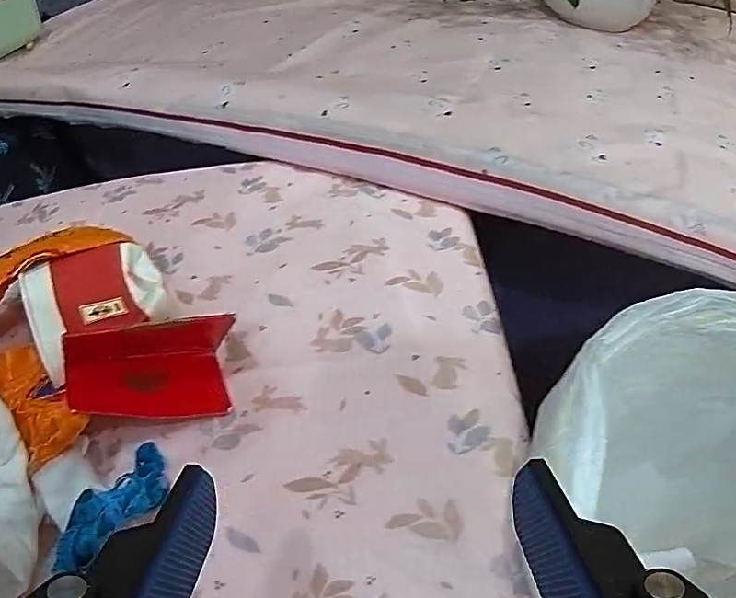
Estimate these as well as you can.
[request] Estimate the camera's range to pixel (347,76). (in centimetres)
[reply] Roughly 51.3 cm
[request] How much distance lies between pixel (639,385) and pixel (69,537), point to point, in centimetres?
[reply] Roughly 32.4 cm
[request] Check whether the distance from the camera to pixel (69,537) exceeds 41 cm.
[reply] No
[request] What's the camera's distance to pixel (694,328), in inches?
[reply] Roughly 11.9 in
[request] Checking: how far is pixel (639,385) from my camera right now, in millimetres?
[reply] Roughly 324 mm
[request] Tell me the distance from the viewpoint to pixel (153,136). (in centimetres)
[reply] Roughly 52.6 cm
